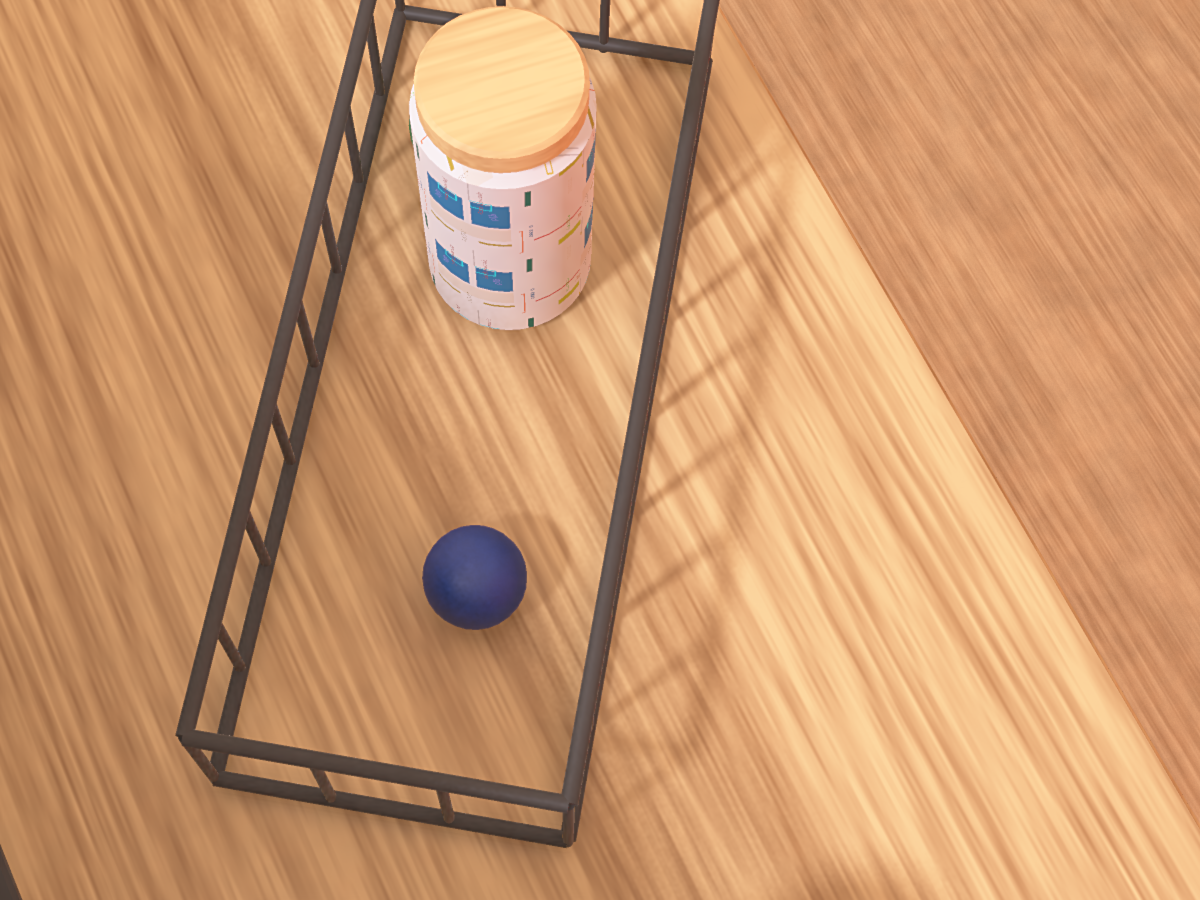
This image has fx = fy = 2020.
Input: how much behind the ball @ (474, 577) is the point at (1122, 418)
Measure in metres. Leave out the unit.
Output: 0.99
Input: how much behind the jar @ (505, 165) is the point at (574, 292)
Measure in metres. Leave out the unit.
Output: 0.13
Input: Give the depth of the point at (286, 792) relative to the camera. Measure in metres. Leave out the unit.
Output: 0.80
Input: How far back from the lens is the point at (1007, 645) in metres? Leave out the unit.
Output: 0.84
